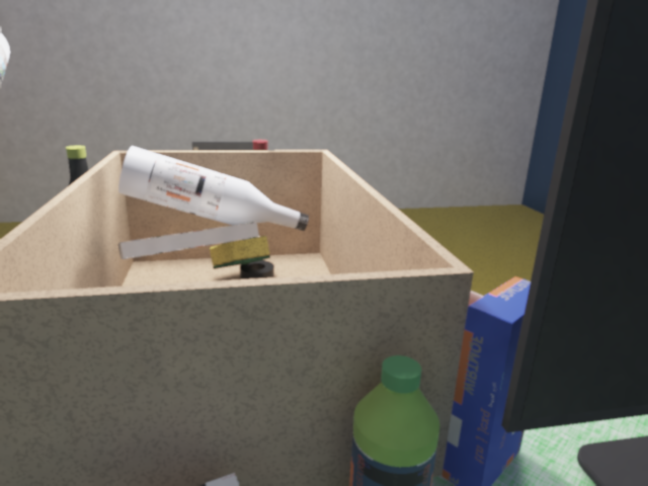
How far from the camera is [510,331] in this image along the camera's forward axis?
14.57 inches

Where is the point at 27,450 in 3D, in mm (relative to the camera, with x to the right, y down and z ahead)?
(-230, 161, 361)

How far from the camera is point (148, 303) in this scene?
0.338m

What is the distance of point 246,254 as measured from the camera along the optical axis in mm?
776

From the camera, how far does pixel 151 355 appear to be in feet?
1.160

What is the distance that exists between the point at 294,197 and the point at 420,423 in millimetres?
648

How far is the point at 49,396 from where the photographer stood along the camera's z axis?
0.349 m

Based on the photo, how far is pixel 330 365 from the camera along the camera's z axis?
38.9cm

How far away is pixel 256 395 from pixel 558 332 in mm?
235

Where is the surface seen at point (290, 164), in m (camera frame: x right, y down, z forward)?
(-0.067, -0.155, 0.918)

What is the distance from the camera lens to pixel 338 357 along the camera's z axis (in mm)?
388

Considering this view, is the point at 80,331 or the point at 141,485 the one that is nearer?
the point at 80,331

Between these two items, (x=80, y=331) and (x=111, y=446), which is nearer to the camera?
(x=80, y=331)

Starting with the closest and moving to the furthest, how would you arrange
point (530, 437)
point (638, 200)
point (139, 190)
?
point (638, 200) < point (530, 437) < point (139, 190)

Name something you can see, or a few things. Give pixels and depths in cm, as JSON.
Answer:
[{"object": "sponge", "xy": [239, 252], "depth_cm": 77.0}, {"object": "bottle", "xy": [200, 191], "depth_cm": 72.6}, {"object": "book", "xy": [186, 240], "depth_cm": 65.4}]

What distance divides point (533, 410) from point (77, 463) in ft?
1.166

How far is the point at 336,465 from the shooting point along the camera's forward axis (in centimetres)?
43.0

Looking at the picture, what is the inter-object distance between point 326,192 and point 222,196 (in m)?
0.237
